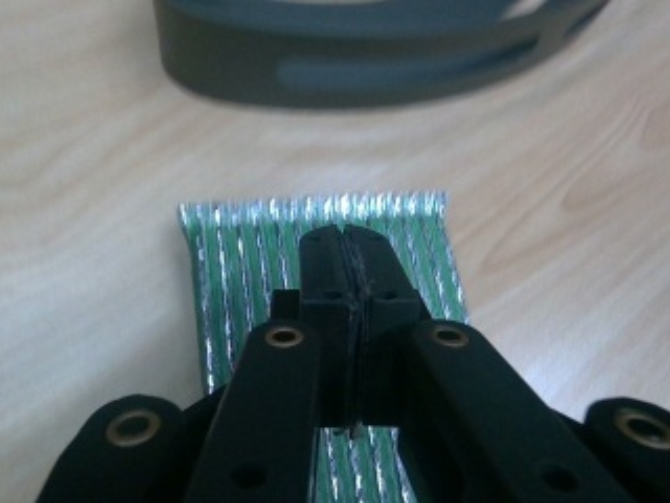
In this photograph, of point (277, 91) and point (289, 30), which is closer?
point (289, 30)

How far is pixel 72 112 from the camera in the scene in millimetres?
168

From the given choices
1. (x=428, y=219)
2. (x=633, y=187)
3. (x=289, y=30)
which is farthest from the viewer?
(x=633, y=187)

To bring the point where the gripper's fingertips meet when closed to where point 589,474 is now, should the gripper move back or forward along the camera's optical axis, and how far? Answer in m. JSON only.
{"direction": "back", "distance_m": 0.063}

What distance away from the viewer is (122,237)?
0.151m

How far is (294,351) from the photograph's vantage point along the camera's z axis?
7.1 cm

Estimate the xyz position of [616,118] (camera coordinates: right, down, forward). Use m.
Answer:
(0.129, -0.061, 0.219)

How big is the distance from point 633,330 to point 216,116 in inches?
6.95

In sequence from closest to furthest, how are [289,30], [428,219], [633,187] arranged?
[289,30] → [428,219] → [633,187]

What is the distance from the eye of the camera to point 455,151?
0.193 metres

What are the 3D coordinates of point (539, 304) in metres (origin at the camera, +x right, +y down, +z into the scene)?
(0.074, 0.019, 0.171)

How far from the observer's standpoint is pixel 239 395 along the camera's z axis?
6.0 centimetres

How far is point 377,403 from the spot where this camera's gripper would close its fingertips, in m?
0.037

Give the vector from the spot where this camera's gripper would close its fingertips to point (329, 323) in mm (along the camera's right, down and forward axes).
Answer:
(-1, 5, -32)

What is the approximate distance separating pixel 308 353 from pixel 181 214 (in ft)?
0.342

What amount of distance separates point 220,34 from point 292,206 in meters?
0.064

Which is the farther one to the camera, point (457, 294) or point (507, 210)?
point (507, 210)

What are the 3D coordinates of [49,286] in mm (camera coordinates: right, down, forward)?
(-93, 11, 140)

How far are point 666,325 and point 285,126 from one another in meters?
0.162

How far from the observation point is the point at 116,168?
16.2cm

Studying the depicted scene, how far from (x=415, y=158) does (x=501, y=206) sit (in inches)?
1.53

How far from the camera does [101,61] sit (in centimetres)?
18.0

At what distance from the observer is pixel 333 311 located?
8.2 cm

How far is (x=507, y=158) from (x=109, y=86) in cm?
16.6

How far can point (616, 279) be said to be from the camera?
0.182m

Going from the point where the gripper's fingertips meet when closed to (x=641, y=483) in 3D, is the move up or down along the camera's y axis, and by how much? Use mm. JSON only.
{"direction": "down", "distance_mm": 19}
